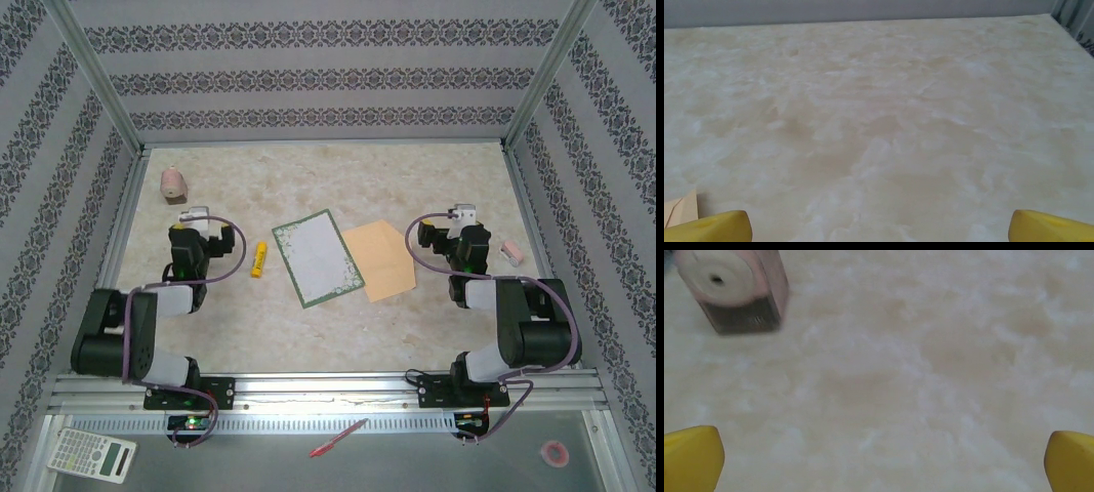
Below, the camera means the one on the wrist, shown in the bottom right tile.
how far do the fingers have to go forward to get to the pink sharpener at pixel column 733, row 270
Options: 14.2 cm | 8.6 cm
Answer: 14.2 cm
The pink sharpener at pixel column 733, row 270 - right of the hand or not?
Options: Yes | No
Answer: No
